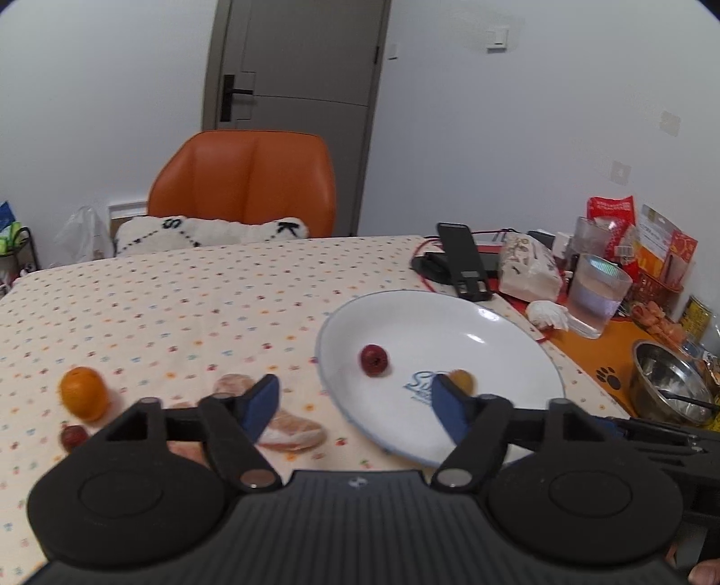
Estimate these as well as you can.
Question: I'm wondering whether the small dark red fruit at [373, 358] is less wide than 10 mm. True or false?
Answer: False.

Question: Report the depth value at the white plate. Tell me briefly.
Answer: About 324 mm.

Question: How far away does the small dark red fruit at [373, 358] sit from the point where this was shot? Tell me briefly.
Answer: Depth: 264 mm.

